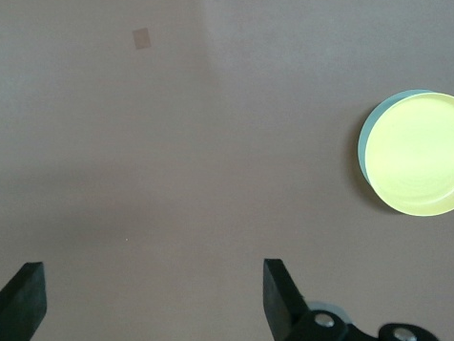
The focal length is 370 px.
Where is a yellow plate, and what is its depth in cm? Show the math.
Location: (423, 151)
Opposite edges: (423, 94), (423, 215)
Size in the image = 215 - 94 = 121 px
Actual size ≈ 18.7 cm
Depth = focal length * actual size / size in the image = 370 * 18.7 / 121 = 57.2 cm
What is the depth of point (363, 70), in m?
0.566
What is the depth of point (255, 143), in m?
0.577
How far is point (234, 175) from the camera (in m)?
0.582
